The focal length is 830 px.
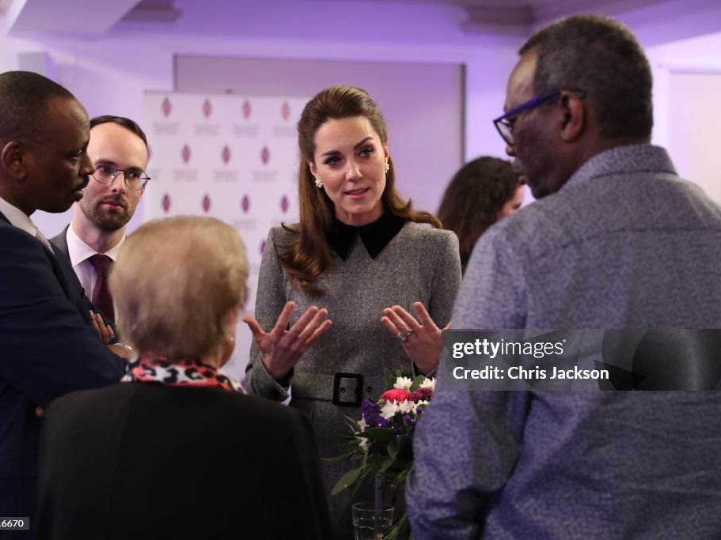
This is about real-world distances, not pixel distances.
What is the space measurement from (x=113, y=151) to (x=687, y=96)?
20.7ft

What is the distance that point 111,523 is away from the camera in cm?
128

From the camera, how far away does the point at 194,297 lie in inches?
52.5

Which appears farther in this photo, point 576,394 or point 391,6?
point 391,6

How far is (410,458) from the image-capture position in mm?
1711

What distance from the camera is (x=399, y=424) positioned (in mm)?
1721

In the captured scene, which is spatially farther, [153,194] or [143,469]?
[153,194]

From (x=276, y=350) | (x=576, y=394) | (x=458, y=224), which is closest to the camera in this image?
(x=576, y=394)

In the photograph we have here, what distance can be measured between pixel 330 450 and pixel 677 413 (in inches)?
53.1

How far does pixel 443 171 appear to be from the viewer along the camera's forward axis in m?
7.60

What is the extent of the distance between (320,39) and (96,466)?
253 inches

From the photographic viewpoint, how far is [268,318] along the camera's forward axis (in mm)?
2512

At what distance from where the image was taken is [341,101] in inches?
97.0

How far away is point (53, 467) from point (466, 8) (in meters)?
6.95

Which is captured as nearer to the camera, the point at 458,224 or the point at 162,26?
the point at 458,224

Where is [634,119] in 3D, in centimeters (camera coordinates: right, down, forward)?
(43, -24, 130)

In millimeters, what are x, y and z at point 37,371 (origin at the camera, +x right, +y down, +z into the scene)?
(-666, 211, 1708)

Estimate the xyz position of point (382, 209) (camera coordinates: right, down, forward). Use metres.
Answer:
(0.07, -0.19, 2.61)

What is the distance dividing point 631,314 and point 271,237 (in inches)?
61.2

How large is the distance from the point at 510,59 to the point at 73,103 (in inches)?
249

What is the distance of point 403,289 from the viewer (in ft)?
8.14

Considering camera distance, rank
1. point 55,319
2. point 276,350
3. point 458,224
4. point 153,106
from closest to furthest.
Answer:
point 55,319
point 276,350
point 458,224
point 153,106

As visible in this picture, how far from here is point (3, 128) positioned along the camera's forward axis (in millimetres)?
1897
